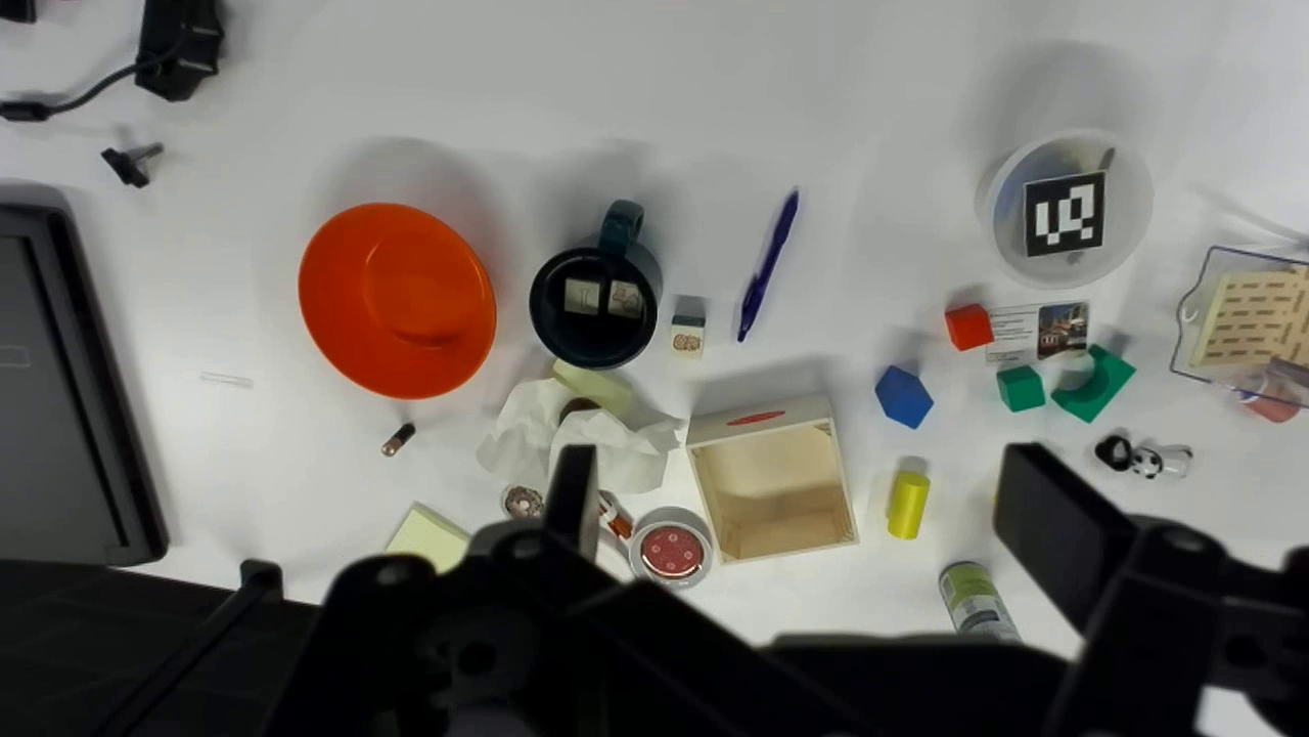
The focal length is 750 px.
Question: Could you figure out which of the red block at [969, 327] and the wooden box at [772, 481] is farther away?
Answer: wooden box

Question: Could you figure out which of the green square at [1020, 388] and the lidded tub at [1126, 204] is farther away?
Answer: green square

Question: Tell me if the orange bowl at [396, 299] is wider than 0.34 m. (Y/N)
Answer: N.

